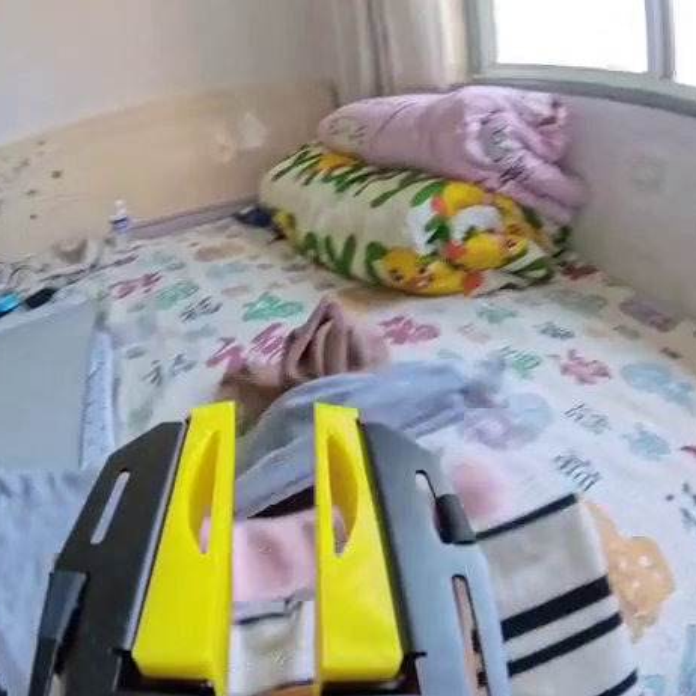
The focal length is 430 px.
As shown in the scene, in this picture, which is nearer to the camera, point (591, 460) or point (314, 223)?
point (591, 460)

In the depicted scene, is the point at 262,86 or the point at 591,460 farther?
the point at 262,86

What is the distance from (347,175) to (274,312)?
2.156ft

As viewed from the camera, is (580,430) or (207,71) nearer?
(580,430)

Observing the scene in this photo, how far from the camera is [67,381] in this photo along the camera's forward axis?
3.054 ft

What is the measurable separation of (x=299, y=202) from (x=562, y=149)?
0.97 metres

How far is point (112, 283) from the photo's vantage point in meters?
1.58

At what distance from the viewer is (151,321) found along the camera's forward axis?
1220 millimetres

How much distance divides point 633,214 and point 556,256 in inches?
13.24

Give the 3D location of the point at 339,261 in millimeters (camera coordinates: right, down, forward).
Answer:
(-24, -282, 1390)

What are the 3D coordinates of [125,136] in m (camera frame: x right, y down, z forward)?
(-1.187, -1.244, 2.080)

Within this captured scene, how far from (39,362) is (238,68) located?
84.93 inches

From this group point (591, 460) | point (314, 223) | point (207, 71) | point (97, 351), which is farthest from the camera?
point (207, 71)

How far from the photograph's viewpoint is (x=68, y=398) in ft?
2.83

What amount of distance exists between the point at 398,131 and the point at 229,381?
1.00 metres

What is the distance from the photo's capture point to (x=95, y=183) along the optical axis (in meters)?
2.05

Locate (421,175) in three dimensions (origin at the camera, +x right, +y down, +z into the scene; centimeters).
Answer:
(23.2, -53.0, 128.1)

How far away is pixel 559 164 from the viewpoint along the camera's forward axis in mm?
1345

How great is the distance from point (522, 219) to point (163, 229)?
1.84 m

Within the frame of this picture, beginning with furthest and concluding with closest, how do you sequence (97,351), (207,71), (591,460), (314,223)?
(207,71)
(314,223)
(97,351)
(591,460)

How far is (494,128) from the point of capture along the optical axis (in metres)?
1.13

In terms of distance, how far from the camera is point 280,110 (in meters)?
2.48

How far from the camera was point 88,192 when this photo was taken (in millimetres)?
2041
